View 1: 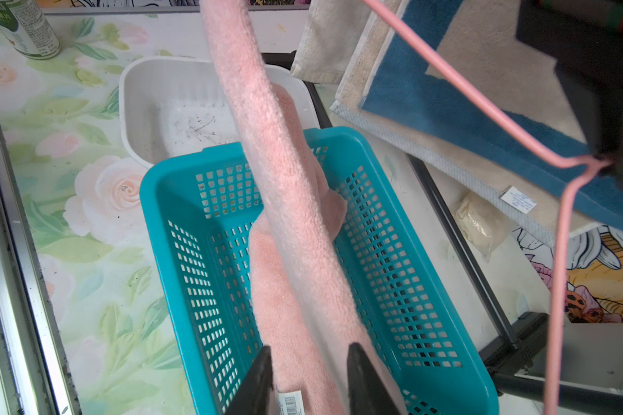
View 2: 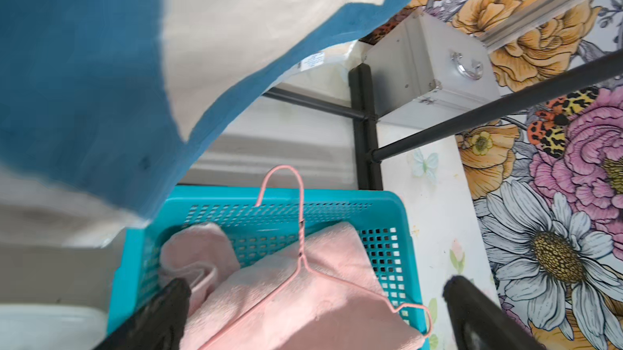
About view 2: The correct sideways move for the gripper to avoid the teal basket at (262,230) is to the right.
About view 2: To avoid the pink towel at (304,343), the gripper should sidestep right.
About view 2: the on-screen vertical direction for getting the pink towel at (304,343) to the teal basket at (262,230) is up
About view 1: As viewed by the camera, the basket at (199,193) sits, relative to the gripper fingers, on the left.
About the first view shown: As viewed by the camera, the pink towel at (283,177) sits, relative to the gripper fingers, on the left.
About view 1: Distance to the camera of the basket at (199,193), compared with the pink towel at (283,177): farther.
